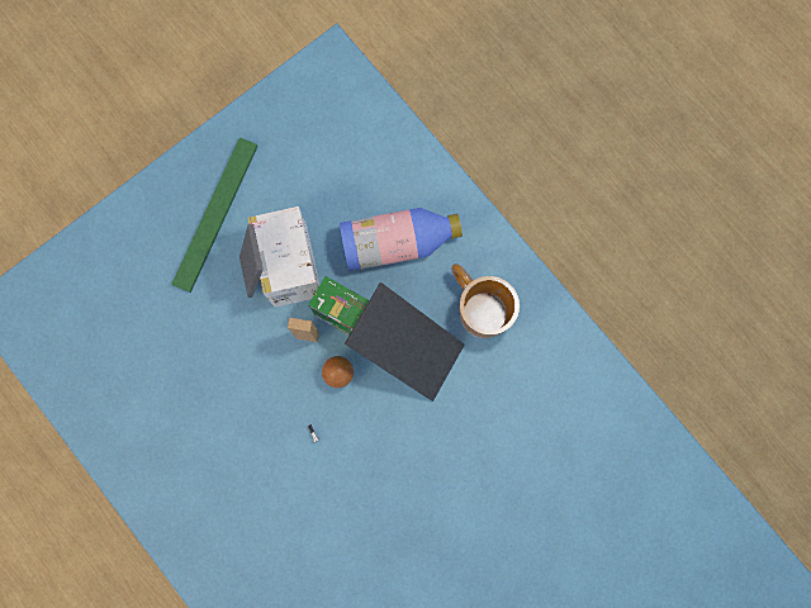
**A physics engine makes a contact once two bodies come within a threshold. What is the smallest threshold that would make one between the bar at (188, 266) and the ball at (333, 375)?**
19.6 cm.

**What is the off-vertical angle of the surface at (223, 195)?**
89°.

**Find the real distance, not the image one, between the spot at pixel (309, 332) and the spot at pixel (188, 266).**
20.7 cm.

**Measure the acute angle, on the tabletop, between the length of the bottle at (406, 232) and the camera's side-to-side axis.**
11°.

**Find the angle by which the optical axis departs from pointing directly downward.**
10°.

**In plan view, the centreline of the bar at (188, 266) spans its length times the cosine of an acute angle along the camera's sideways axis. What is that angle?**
68°.

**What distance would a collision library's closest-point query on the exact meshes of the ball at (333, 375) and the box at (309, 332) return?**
2.8 cm.

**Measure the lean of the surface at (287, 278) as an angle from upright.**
90°.

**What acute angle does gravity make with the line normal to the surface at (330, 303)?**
0°.

